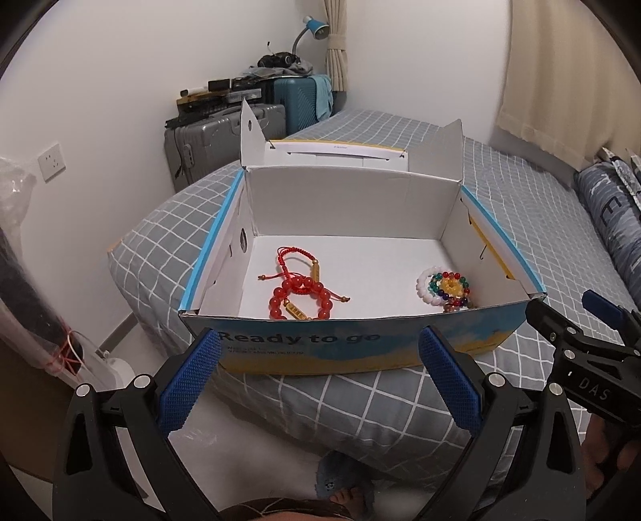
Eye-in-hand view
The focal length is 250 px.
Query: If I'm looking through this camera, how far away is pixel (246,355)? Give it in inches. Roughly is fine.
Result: 8 inches
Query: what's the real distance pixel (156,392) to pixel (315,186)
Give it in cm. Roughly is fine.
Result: 32 centimetres
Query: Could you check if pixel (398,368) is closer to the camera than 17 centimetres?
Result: nope
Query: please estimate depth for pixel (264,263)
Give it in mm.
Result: 348 millimetres
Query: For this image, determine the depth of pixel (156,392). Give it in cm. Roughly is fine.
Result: 6 centimetres
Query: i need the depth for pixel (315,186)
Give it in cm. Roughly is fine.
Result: 34 centimetres
